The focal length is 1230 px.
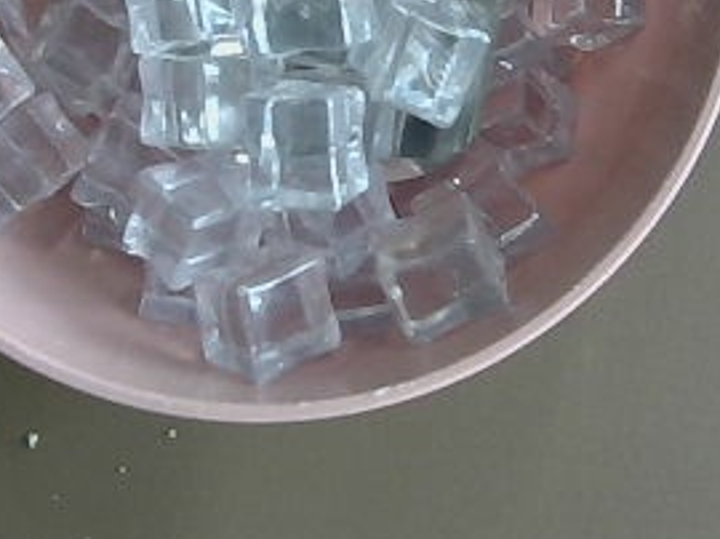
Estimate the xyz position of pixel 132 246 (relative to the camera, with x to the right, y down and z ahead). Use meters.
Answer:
(-0.050, -0.005, 0.273)

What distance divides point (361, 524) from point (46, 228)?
0.388ft

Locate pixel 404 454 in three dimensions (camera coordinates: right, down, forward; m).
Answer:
(0.012, 0.050, 0.342)

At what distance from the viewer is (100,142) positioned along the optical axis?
0.931 ft

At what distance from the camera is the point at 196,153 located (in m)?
0.263

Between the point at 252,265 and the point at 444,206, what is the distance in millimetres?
43

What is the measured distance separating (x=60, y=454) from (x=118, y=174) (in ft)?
0.317

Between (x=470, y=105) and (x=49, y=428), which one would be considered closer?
(x=470, y=105)

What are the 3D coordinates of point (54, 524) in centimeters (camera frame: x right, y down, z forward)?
(-8.2, 6.8, 34.0)

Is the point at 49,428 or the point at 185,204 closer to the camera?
the point at 185,204

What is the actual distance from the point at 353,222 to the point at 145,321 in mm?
56

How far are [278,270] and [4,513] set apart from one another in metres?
0.128

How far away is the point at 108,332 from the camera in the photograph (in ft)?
0.898

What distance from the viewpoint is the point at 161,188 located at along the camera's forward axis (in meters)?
0.263

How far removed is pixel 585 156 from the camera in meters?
0.292

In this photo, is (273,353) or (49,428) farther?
(49,428)

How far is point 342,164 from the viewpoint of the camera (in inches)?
9.95

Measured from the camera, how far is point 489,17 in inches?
9.88

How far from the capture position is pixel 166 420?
1.117 ft

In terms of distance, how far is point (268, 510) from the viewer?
0.341 metres

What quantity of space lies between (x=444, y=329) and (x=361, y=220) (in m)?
0.029
